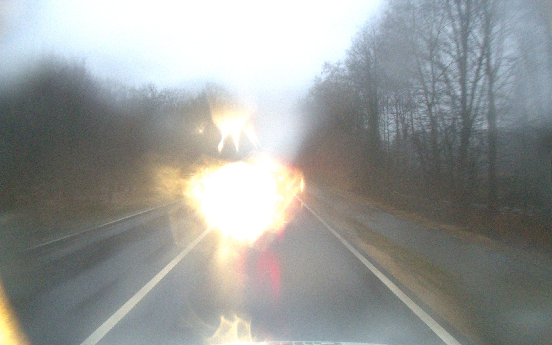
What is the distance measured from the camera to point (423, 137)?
27.9 metres

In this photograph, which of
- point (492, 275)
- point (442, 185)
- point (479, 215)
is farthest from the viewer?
point (442, 185)

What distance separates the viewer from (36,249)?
960 centimetres

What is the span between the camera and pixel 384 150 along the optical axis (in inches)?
1478

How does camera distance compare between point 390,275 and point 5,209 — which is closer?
point 390,275

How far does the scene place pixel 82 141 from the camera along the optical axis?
3122 centimetres

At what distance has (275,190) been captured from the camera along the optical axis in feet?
81.9

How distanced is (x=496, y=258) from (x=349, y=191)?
108ft

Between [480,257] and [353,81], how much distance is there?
30661 millimetres

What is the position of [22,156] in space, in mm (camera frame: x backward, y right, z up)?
(-29019, -16122, 798)

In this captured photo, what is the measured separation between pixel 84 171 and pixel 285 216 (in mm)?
12441

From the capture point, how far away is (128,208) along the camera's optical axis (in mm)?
19395

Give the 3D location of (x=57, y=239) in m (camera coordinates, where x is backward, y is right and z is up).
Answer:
(-10.76, -5.17, -1.53)

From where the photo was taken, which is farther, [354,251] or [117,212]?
[117,212]

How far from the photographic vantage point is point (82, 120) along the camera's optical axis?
3139 centimetres

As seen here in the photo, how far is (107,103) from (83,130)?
238 centimetres

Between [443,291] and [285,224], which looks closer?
[443,291]

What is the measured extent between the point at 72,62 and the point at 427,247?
1106 inches

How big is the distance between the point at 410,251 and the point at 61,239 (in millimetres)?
7906

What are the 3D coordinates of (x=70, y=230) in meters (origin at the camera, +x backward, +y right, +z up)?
(-12.81, -5.80, -1.60)

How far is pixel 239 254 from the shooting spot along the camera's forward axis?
861 centimetres

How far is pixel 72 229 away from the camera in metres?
13.1

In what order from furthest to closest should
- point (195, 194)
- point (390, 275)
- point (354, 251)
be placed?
point (195, 194) → point (354, 251) → point (390, 275)
